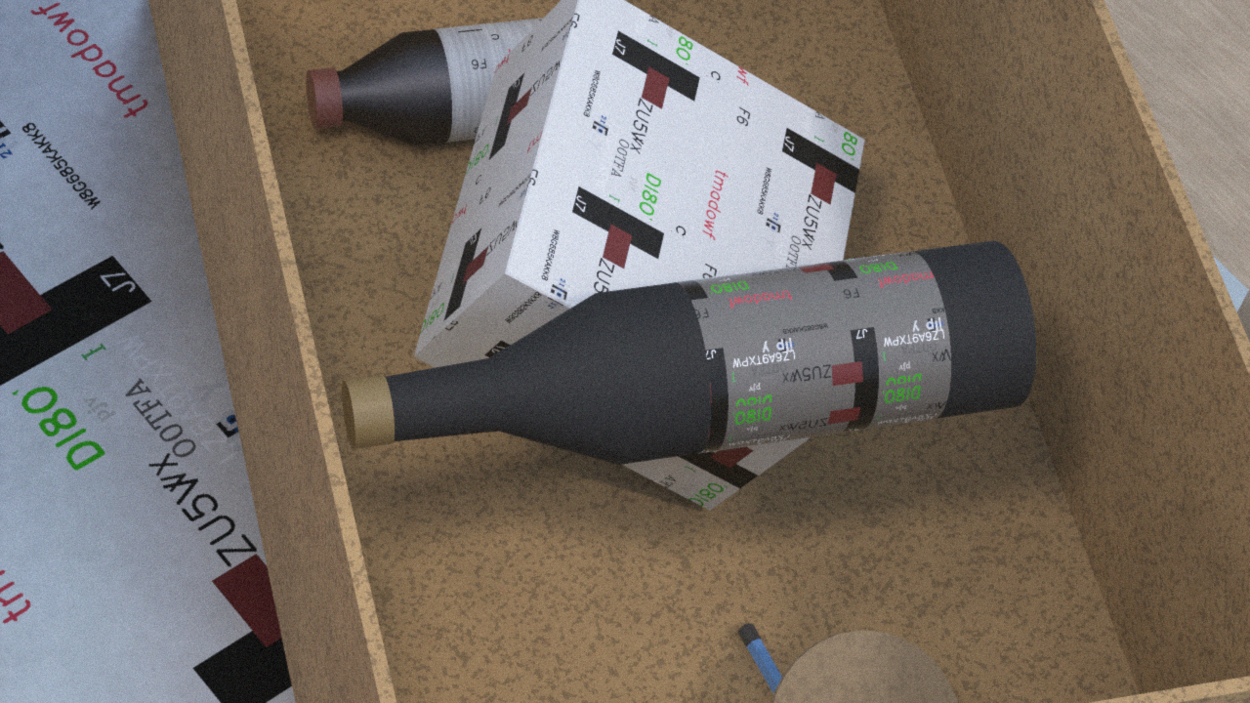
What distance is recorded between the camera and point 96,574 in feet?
4.633

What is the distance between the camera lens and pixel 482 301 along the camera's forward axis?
1.370 metres

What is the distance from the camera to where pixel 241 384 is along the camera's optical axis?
4.700 ft

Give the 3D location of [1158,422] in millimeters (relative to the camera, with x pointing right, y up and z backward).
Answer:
(243, -32, -1388)

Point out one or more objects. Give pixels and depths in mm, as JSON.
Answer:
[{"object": "bottle", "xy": [735, 360], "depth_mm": 1309}]

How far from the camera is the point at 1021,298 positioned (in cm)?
134.2

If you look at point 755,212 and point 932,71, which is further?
point 932,71

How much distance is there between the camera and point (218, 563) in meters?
1.424

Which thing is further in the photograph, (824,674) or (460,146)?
(460,146)

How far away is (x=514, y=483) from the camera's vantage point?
146.8 cm

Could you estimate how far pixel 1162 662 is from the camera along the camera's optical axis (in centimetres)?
141.8

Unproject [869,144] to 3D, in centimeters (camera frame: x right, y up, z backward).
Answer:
(13.0, 11.0, -161.8)

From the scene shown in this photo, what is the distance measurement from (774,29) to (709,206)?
0.805 feet

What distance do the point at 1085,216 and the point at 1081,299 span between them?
0.043 m

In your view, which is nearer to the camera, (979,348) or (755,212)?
(979,348)

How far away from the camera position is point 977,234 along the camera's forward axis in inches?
62.14

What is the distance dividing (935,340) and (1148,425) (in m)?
0.132

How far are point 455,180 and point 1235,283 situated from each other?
1.356 feet
